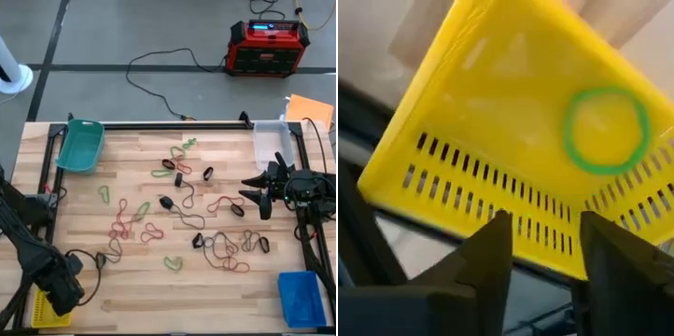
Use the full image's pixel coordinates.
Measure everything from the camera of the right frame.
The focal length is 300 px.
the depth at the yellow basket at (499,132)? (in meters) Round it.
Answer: Its depth is about 0.18 m.
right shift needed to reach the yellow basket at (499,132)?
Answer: No.
